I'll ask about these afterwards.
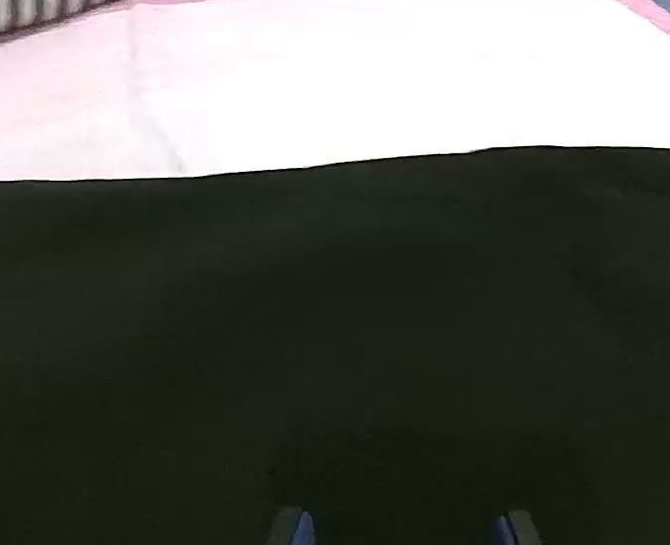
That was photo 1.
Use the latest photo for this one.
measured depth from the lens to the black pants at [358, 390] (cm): 17.6
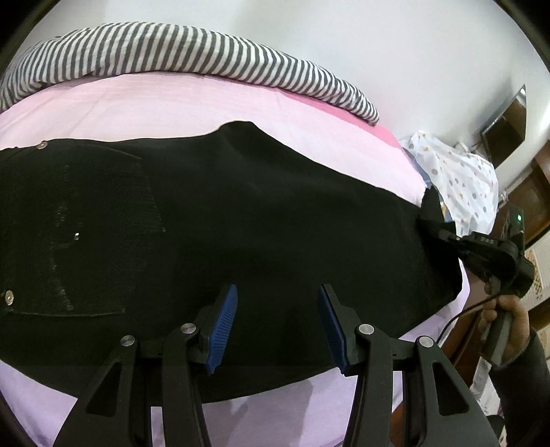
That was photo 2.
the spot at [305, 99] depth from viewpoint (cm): 40.4
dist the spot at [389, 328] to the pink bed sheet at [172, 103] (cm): 37.1
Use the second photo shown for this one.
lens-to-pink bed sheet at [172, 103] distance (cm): 21.8
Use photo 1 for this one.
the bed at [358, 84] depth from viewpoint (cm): 32.4
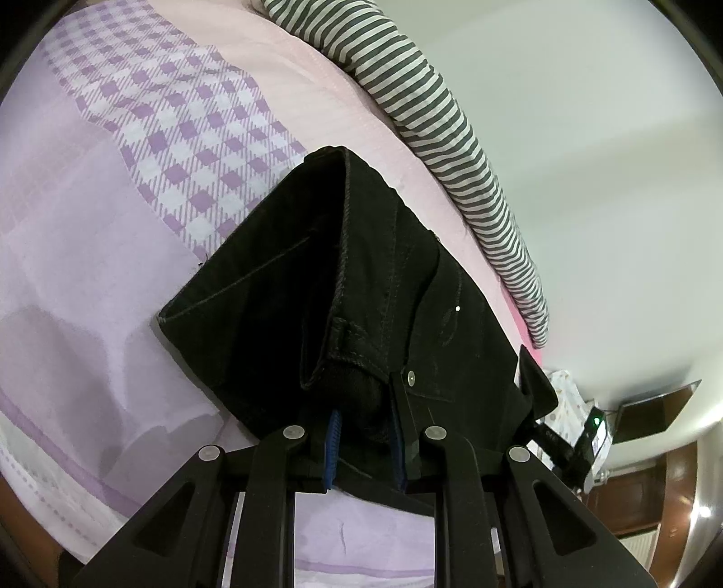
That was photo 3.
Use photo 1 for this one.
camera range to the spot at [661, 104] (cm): 37.1
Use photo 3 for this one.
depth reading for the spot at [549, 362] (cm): 94.1
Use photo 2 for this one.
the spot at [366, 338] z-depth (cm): 7.0
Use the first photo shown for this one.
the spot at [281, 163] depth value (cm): 26.7
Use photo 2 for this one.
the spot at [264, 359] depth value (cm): 12.2
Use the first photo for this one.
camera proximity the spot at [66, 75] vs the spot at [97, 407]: spot at [97, 407]
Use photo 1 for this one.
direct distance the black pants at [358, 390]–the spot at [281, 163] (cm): 12.7
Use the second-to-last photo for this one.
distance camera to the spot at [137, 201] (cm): 12.3
